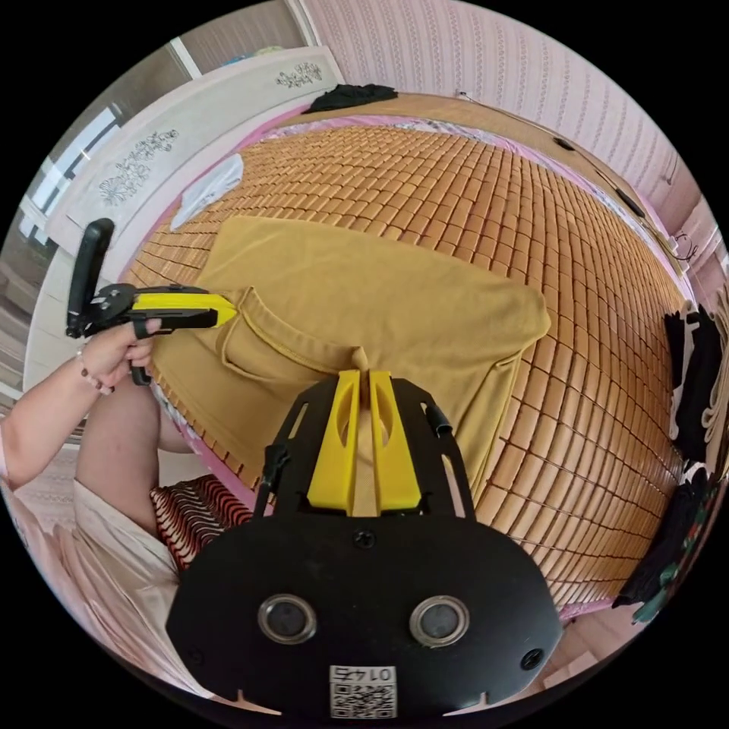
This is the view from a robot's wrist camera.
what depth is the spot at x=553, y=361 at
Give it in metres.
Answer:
The distance between the lens and the spot at x=553, y=361 is 0.166 metres.
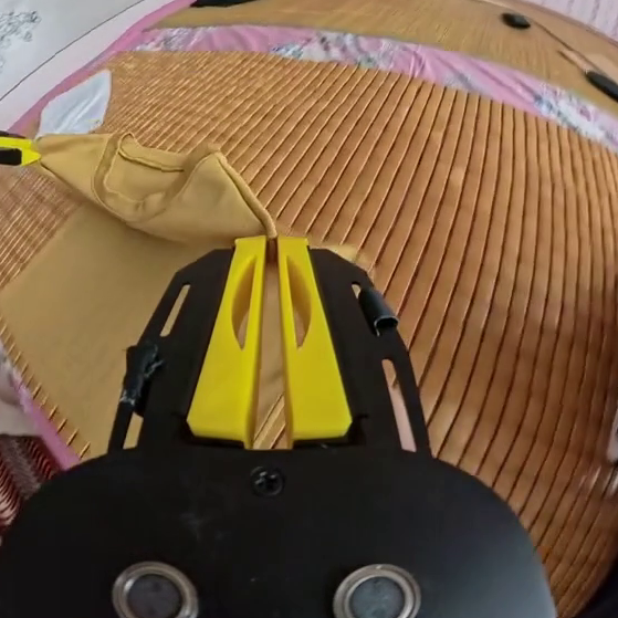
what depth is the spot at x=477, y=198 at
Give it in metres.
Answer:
The distance between the lens and the spot at x=477, y=198 is 0.376 metres.
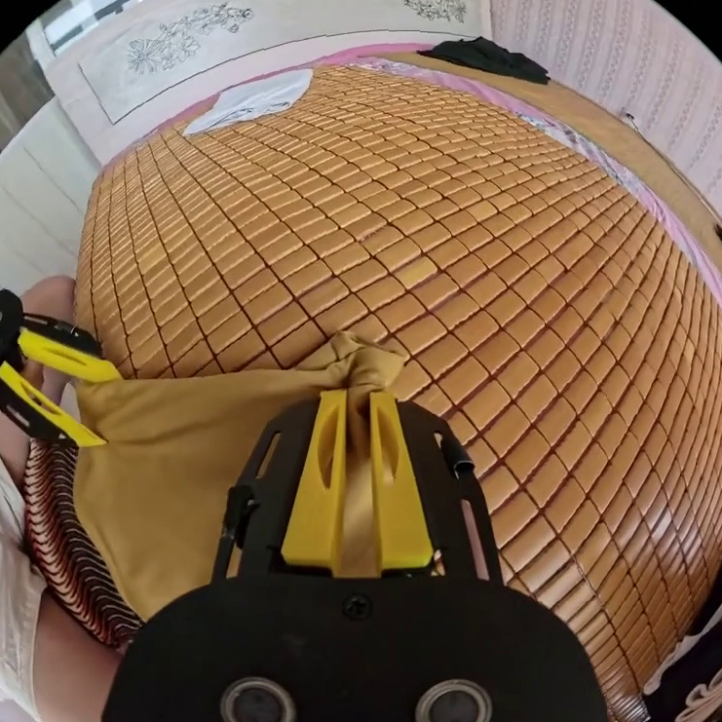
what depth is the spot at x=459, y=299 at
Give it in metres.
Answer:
The distance between the lens and the spot at x=459, y=299 is 0.210 metres.
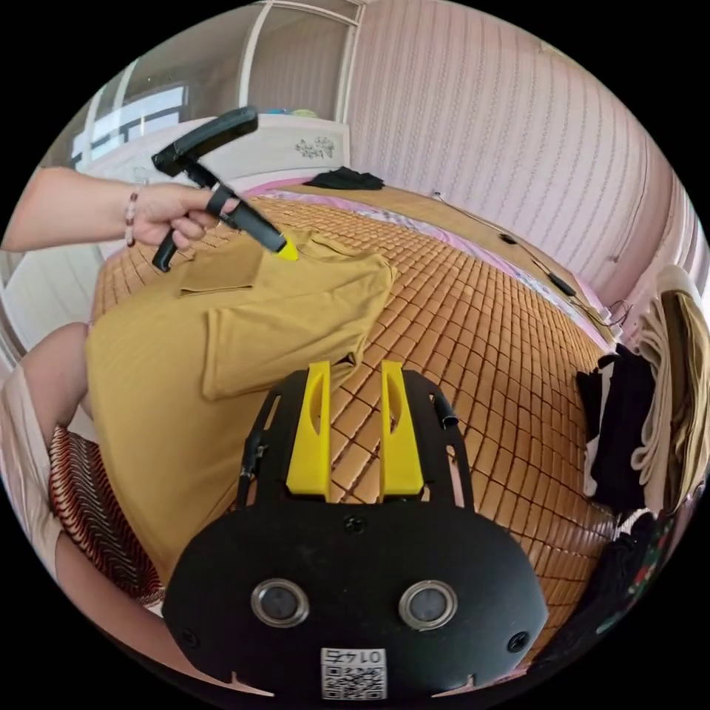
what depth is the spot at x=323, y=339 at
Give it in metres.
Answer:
The distance between the lens and the spot at x=323, y=339 is 0.241 metres.
